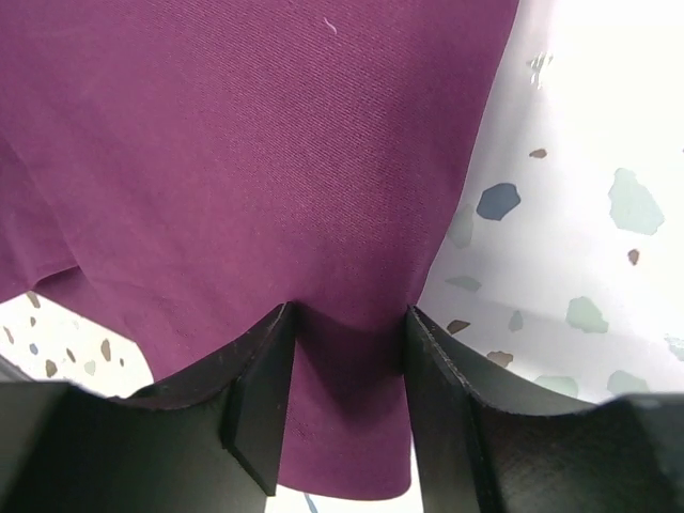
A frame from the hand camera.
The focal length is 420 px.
Q: i need the depth for point (230, 205)
In millimetres, please. Answer in JSON.
A: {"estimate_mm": 150}
Q: What is the distance between the camera and point (127, 420) in millimetres? Answer in JSON.
A: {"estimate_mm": 44}
Q: Work out how far point (157, 74) is from the camera's viewpoint. In millimetres, please. Answer in JSON.
A: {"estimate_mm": 150}
Q: Is the gap between the camera and point (160, 169) smaller than 200 millimeters? Answer in JSON.
A: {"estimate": true}
